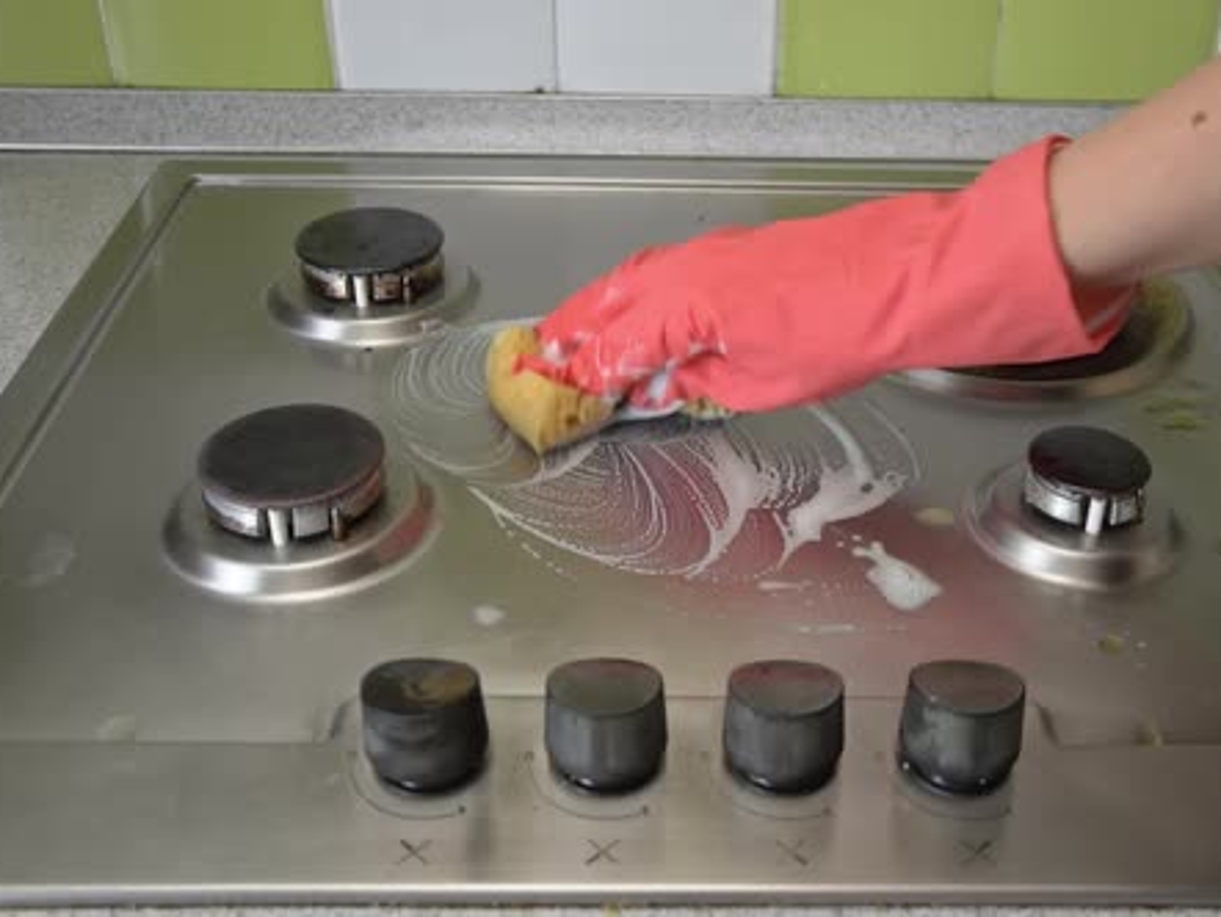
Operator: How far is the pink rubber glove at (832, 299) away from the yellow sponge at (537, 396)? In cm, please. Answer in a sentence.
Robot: The vector from the pink rubber glove at (832, 299) to the yellow sponge at (537, 396) has a length of 12.2 cm.
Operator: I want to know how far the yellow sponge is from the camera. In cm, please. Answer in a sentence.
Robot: The distance between the camera and the yellow sponge comes out to 95.6 cm.
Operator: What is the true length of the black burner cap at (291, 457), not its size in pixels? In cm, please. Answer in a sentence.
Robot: The length of the black burner cap at (291, 457) is about 6.7 cm.
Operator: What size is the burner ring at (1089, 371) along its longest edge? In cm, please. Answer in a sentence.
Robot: The object referred to as the burner ring at (1089, 371) is roughly 12.4 cm long.
